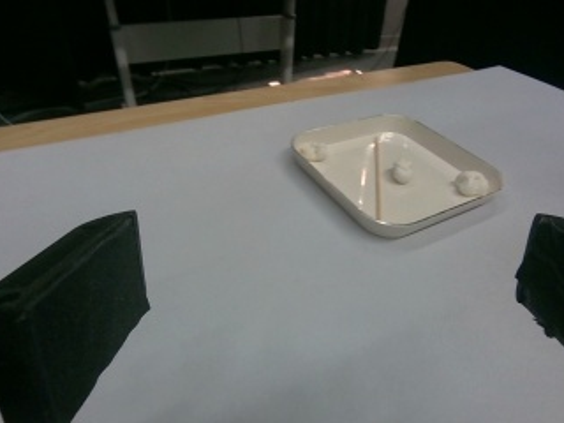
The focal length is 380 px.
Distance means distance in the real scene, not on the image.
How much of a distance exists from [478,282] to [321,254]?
10.8 cm

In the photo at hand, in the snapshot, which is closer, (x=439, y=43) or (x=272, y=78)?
(x=439, y=43)

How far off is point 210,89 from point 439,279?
1943 millimetres

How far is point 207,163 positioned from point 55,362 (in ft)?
0.997

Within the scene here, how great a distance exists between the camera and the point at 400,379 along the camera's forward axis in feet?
0.660

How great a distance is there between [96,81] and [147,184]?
5.411 ft

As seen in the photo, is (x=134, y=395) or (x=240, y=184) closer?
(x=134, y=395)

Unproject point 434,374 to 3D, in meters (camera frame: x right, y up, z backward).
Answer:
(0.083, -0.089, -0.204)

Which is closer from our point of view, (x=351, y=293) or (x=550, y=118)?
(x=351, y=293)

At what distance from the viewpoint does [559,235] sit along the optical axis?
74 mm

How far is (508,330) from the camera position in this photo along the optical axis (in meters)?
0.227

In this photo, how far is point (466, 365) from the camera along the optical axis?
0.208 metres

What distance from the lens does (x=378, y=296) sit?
24.3cm

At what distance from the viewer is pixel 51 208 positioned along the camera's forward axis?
0.976 feet

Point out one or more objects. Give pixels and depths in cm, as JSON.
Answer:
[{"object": "thin stick", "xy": [378, 177], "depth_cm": 34.5}]

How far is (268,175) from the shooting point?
345 mm

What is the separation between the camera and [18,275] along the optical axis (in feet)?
0.209

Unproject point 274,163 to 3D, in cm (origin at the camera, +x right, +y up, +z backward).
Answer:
(-0.7, 4.6, -36.1)
